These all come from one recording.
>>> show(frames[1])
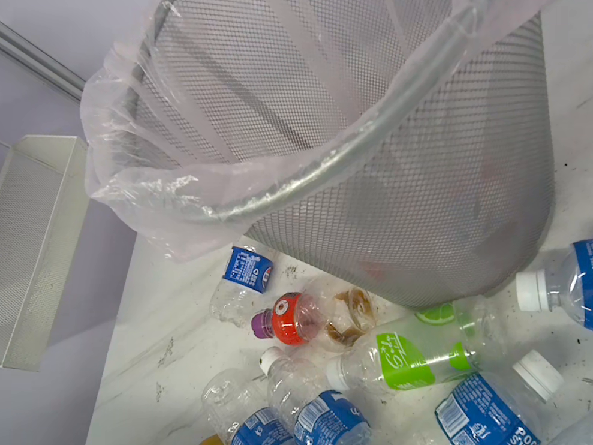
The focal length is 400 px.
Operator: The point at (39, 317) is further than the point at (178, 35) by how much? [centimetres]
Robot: The point at (39, 317) sits 24.0 centimetres further back.
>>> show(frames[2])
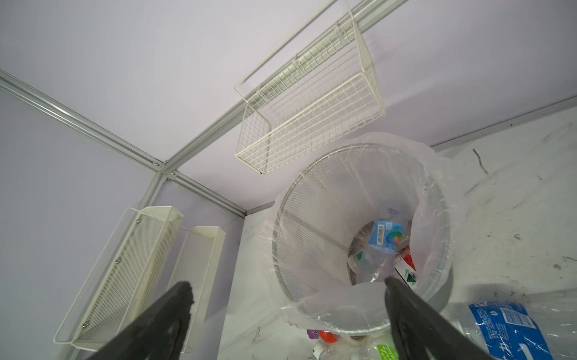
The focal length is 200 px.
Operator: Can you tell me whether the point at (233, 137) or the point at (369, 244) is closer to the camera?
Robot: The point at (369, 244), it seems.
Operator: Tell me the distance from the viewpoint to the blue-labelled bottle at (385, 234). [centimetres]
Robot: Close to 49.2 centimetres.
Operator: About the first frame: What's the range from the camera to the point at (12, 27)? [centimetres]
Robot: About 71.5 centimetres from the camera.
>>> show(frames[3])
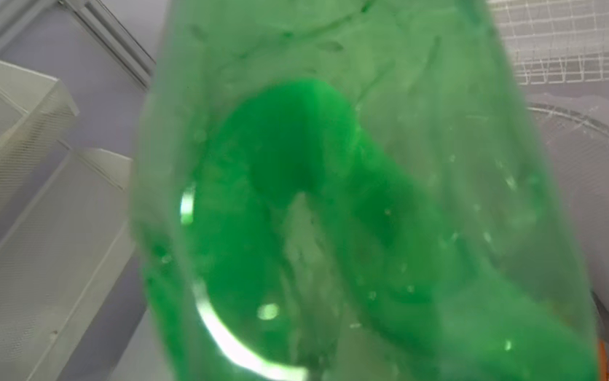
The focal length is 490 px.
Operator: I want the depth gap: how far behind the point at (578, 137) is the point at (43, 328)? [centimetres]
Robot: Close to 40.7 centimetres.
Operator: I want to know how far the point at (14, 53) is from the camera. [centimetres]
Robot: Its depth is about 72.9 centimetres.
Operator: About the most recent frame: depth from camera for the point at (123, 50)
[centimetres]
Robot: The depth is 82.4 centimetres.
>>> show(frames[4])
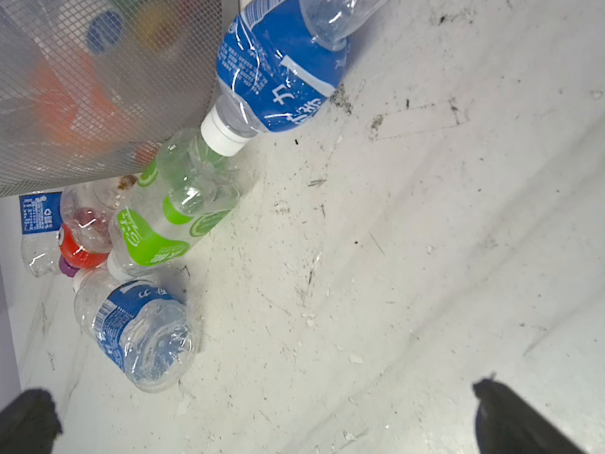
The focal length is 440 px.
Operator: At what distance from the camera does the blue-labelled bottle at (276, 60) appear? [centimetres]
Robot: About 21.7 centimetres.
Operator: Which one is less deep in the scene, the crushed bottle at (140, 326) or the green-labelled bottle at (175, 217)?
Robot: I'd say the green-labelled bottle.
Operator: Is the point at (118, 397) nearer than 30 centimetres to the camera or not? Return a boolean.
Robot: false
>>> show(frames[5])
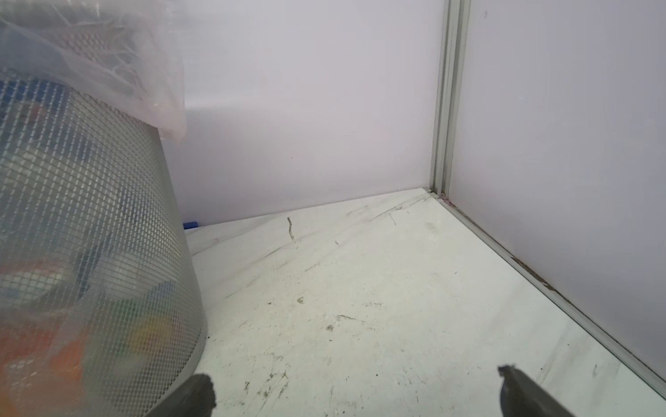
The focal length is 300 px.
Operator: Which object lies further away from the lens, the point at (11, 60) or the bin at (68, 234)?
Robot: It would be the bin at (68, 234).
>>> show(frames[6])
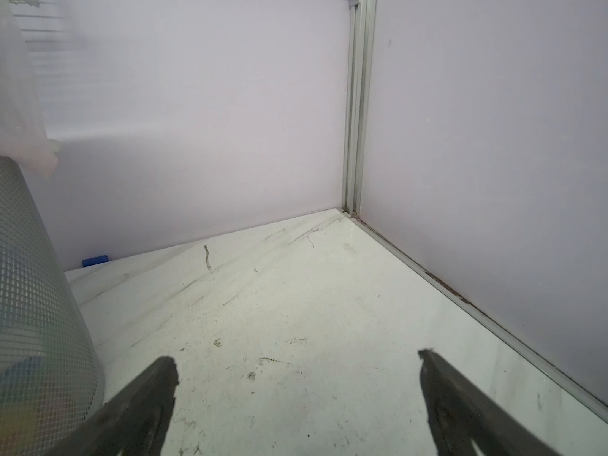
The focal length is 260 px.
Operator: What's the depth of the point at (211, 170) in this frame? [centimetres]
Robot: The depth is 45.4 centimetres.
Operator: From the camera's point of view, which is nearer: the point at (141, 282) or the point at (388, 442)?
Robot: The point at (388, 442), by the look of it.
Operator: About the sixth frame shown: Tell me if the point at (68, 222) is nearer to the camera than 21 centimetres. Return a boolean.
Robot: false
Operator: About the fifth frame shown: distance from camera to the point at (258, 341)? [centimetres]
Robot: 32.5 centimetres from the camera.
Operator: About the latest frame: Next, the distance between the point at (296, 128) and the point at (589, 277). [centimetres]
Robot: Close to 43.4 centimetres.
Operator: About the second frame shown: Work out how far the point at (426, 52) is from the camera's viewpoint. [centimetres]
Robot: Roughly 38.8 centimetres from the viewpoint.
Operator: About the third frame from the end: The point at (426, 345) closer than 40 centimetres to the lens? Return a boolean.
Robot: true
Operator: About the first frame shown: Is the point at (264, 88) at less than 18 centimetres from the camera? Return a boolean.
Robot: false
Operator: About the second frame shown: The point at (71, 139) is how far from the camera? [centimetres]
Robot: Roughly 59.3 centimetres from the viewpoint.
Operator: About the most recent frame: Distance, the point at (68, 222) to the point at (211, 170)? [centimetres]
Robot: About 23.2 centimetres, straight-line.
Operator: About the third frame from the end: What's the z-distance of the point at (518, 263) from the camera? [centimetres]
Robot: That's 21.7 centimetres.
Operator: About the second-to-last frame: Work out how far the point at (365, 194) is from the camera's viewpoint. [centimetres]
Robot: The depth is 63.1 centimetres.
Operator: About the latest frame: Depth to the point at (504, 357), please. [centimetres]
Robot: It's roughly 27.1 centimetres from the lens.
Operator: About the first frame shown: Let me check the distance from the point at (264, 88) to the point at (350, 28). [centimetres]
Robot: Around 9.4 centimetres.
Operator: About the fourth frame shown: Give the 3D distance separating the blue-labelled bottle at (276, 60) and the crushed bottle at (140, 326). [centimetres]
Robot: That's roughly 22.4 centimetres.
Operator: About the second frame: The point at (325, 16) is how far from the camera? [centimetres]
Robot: 35.4 centimetres from the camera.
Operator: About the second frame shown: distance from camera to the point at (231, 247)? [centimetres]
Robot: Around 88.5 centimetres.
